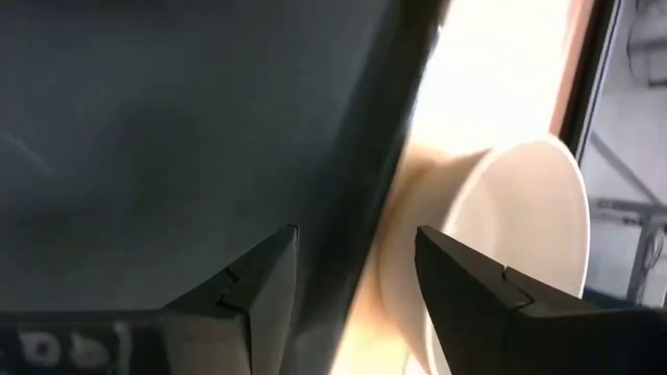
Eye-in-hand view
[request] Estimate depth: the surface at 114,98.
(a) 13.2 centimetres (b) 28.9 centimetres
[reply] (a)
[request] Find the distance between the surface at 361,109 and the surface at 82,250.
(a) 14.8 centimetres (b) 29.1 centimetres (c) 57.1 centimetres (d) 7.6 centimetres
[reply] (a)
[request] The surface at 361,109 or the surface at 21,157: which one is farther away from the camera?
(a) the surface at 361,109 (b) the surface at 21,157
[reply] (a)
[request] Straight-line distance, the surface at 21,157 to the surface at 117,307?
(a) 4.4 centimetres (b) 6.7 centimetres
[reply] (b)
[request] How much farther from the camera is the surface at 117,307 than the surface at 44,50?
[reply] 2.0 centimetres
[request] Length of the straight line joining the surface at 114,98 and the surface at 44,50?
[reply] 2.5 centimetres
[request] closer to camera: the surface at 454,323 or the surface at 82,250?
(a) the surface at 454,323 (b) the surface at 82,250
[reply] (a)
